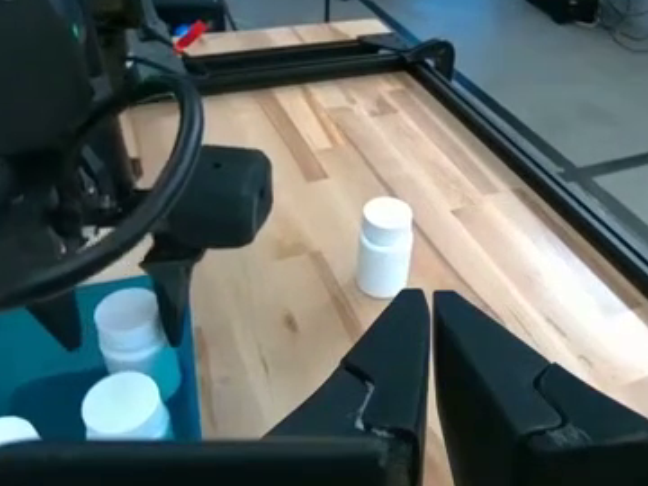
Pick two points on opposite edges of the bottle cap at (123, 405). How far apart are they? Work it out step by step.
Actual size ~ 3.8 cm
Edge pixels: (81, 405), (164, 405)
Size in the image = 164 - 81 = 83 px
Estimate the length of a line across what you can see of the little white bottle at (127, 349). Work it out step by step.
Actual size ~ 3.4 cm
Edge pixels: (105, 358), (164, 336)
Size in the image = sqrt((164 - 105)**2 + (358 - 336)**2) = 63 px
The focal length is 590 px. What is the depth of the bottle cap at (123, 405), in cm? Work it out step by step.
Depth = focal length * actual size / size in the image = 590 * 3.8 / 83 = 27.0 cm
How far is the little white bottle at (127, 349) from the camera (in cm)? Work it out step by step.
Depth = focal length * actual size / size in the image = 590 * 3.4 / 63 = 31.8 cm
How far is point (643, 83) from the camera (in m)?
2.894
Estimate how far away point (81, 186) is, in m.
0.248
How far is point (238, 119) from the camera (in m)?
0.649
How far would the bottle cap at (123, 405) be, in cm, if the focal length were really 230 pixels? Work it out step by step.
Depth = focal length * actual size / size in the image = 230 * 3.8 / 83 = 10.5 cm
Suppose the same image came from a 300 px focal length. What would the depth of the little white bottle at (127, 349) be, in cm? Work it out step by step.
Depth = focal length * actual size / size in the image = 300 * 3.4 / 63 = 16.2 cm
